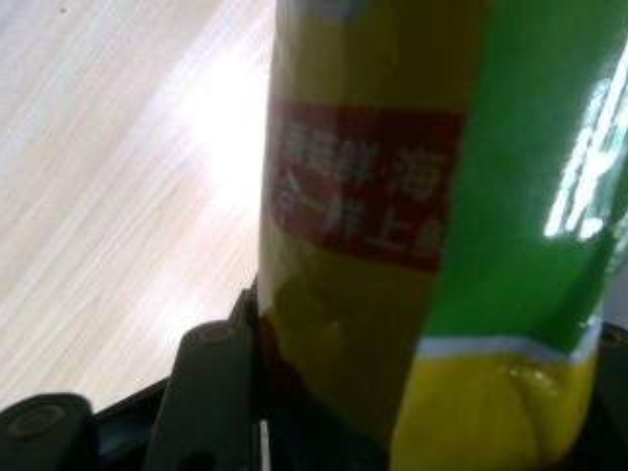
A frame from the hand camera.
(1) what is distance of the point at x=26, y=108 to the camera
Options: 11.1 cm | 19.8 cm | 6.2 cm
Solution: 19.8 cm
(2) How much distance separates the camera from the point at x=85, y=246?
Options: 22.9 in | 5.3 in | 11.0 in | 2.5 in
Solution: 11.0 in
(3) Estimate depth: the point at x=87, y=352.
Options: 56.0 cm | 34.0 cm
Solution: 34.0 cm
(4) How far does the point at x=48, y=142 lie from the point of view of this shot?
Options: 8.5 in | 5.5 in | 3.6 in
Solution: 8.5 in
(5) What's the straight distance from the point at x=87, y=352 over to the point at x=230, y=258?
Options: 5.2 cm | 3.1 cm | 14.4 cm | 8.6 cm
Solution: 14.4 cm
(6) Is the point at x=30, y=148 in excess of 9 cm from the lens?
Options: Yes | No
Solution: Yes
